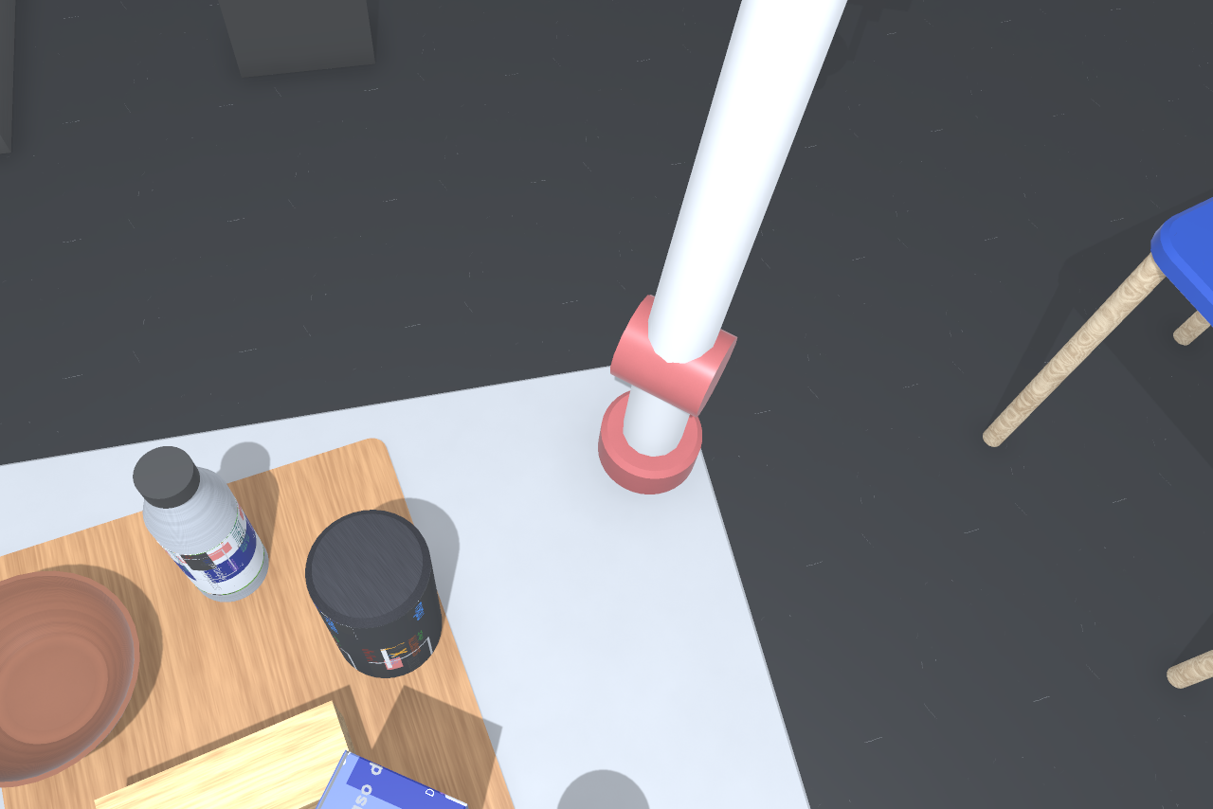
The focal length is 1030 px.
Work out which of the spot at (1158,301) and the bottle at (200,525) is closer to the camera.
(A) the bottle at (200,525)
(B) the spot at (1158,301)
A
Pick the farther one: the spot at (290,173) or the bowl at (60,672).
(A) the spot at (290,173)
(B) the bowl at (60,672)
A
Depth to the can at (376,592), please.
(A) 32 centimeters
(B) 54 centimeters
B
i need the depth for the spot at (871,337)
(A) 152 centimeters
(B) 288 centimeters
A
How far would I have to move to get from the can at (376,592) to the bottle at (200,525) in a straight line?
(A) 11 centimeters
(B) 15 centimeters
A
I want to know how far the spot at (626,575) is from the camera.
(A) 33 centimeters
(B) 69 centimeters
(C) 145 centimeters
B
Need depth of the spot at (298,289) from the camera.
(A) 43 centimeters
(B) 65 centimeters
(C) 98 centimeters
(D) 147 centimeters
D
